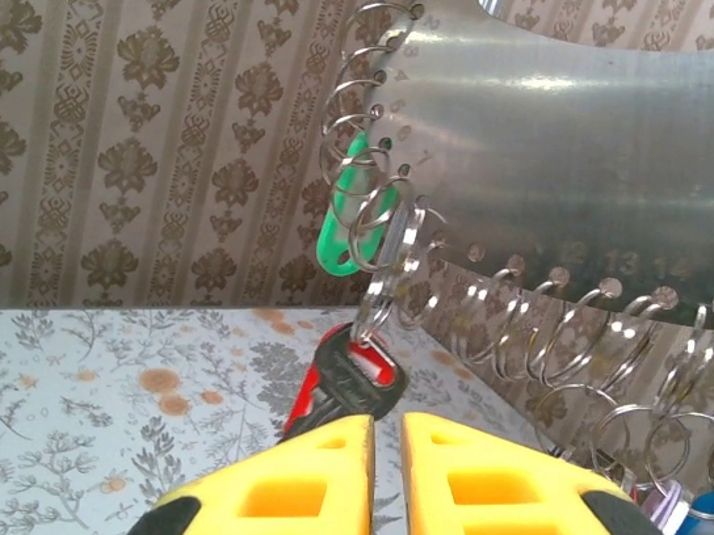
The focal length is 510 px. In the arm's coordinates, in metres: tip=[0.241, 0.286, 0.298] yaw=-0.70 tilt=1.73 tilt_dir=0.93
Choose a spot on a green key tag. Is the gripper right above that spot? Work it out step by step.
Green key tag: at (348, 206)
Where the gripper would land: below the picture
Error right in the picture ≈ -0.020 m
Error up in the picture ≈ 0.058 m
Picture right, in the arm's axes = (cos(yaw), sin(yaw)) = (cos(-0.70), sin(-0.70)) = (0.765, -0.644)
Picture up, in the arm's axes = (-sin(yaw), cos(yaw)) = (0.644, 0.765)
Move = error right * picture right + error up * picture up = -0.020 * (0.765, -0.644) + 0.058 * (0.644, 0.765) = (0.022, 0.057) m
Goal = tip + move = (0.241, 0.286) + (0.022, 0.057) = (0.263, 0.343) m
Length of the move = sqrt(0.022^2 + 0.057^2) = 0.061 m
Lined up (within 0.02 m)? 0.061 >= 0.02, so no
